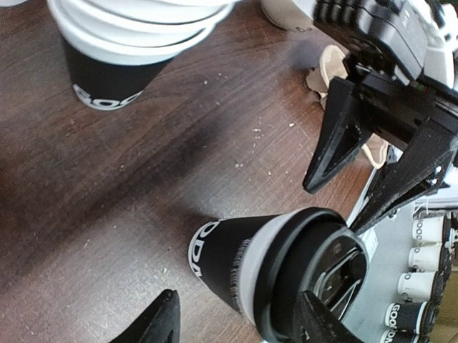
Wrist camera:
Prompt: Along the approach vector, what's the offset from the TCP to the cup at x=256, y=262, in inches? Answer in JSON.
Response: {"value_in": 0.9}

